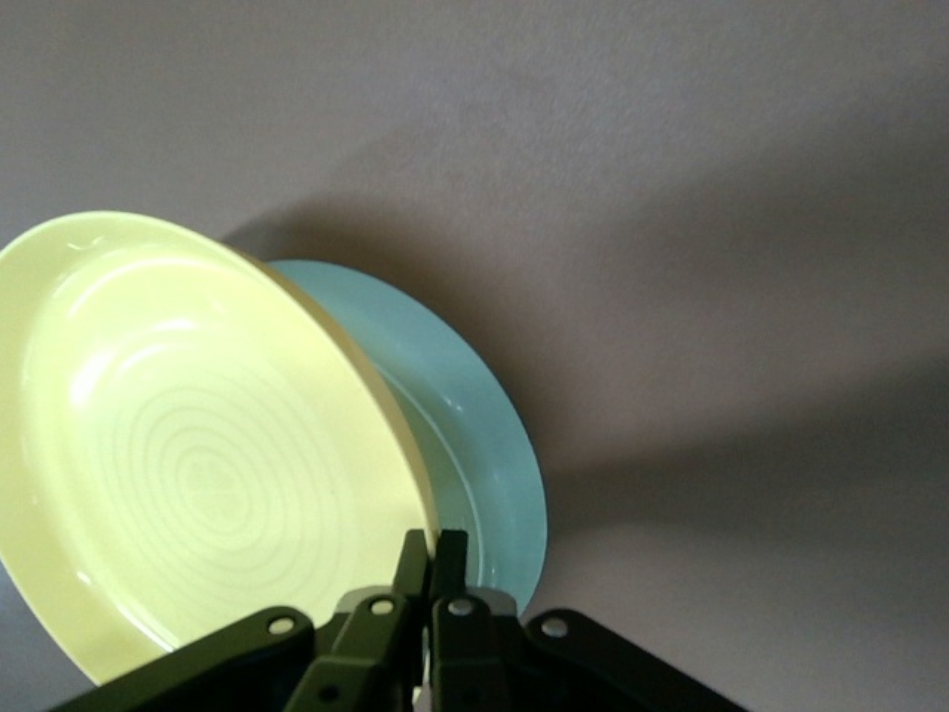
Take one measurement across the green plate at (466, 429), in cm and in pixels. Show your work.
Actual size: about 12.6 cm
Opposite edges: (353, 270), (540, 574)
Size in pixels = sqrt((540 - 353)^2 + (574 - 270)^2) = 357 px
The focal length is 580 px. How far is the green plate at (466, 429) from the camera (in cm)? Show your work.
Distance from the camera = focal length * actual size / size in pixels = 580 * 12.6 / 357 = 20.5 cm
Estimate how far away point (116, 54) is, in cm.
20.9
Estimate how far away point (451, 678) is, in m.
0.090
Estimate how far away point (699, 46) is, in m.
0.140
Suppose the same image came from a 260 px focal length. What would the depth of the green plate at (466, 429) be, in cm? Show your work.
Distance from the camera = focal length * actual size / size in pixels = 260 * 12.6 / 357 = 9.2 cm
